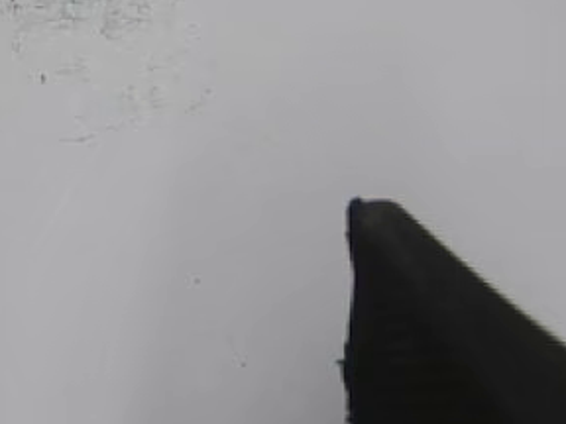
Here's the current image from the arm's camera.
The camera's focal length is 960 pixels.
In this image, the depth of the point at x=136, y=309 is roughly 33.7cm.
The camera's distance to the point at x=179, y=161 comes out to 36.3cm.
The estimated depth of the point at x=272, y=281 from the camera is 34.7cm.
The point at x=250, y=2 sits 40.0cm from the camera.
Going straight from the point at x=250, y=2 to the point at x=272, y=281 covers 12.4cm.
